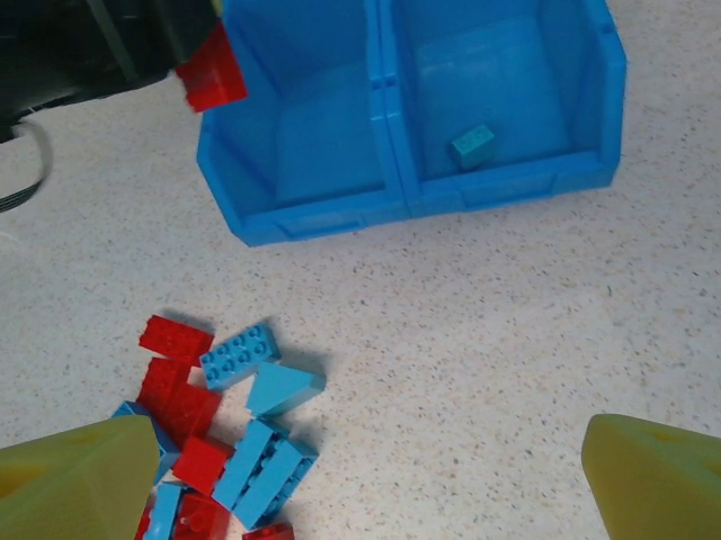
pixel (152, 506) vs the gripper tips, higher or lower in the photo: lower
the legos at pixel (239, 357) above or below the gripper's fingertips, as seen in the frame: above
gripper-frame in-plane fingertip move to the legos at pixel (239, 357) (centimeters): 10.5 left and 15.3 down
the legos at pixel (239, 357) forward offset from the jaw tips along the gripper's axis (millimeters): 232
